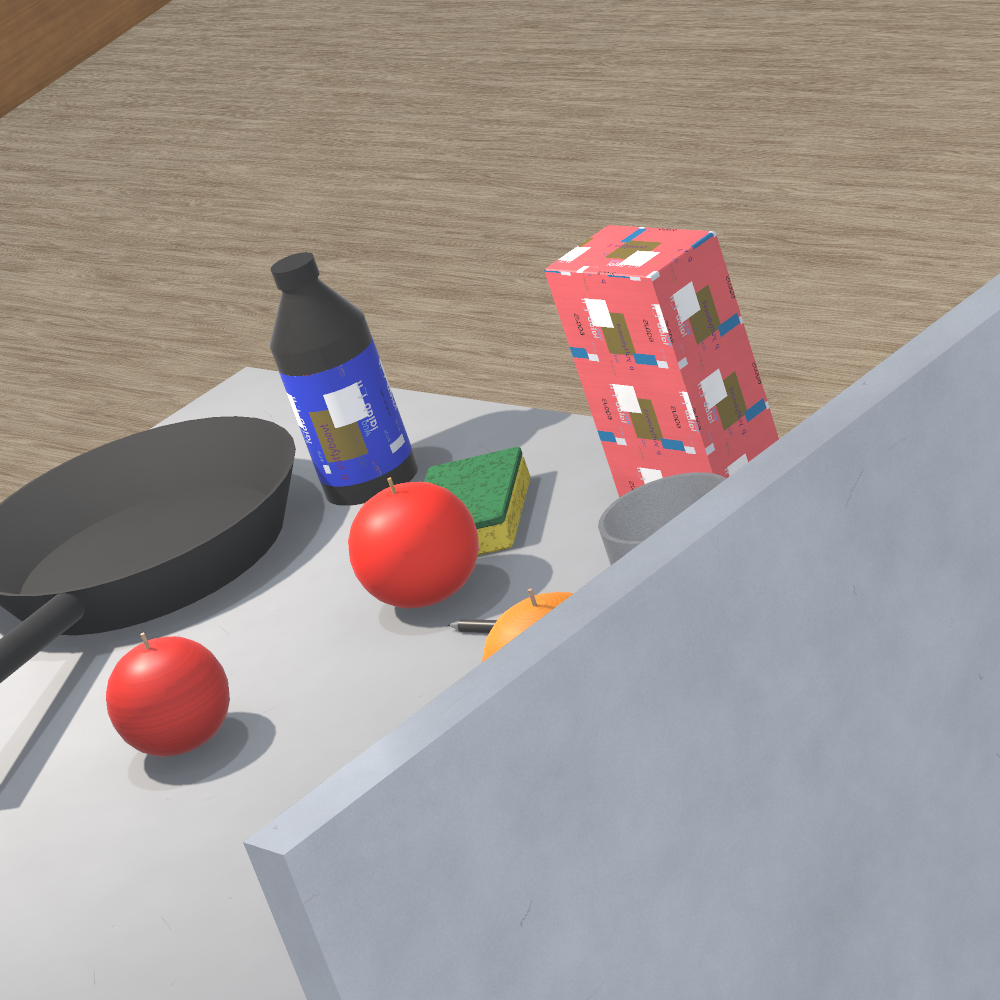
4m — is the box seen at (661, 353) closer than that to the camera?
Yes
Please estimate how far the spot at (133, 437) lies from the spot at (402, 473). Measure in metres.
Around 0.22m
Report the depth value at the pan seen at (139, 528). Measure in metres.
Around 2.27m
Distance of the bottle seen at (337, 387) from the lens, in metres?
Around 2.17m
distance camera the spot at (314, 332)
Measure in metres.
Around 2.16m
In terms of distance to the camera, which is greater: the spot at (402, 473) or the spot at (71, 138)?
The spot at (71, 138)
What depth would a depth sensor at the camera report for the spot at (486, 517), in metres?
Around 2.06m
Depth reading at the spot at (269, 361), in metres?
Around 4.85m
